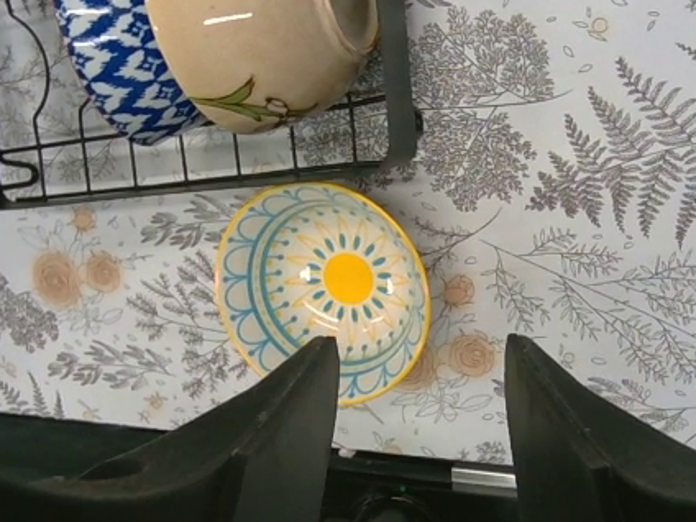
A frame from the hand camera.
Horizontally speaking, is the bowl at (314, 260) right of the tool tip? Reply YES or NO.
NO.
How far is the bowl at (314, 260) from where the picture was taken? Round it. Tell me briefly.
Depth: 38 cm.
